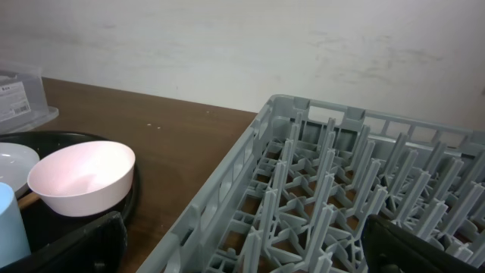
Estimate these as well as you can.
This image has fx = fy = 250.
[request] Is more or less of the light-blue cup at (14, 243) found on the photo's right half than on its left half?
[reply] less
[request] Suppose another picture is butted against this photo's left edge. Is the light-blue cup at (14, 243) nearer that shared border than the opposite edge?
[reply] yes
